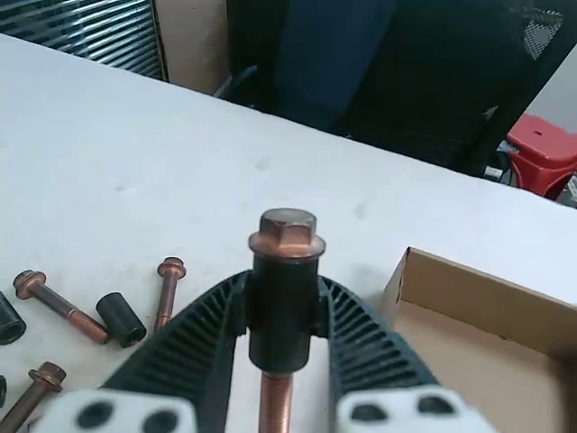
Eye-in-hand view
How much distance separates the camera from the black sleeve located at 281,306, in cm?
11.7 cm
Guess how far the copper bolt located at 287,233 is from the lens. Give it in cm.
11.3 cm
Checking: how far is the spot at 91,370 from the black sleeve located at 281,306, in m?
0.190 m
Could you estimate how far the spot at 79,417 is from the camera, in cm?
7.1 cm
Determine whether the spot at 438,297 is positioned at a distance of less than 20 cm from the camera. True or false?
False
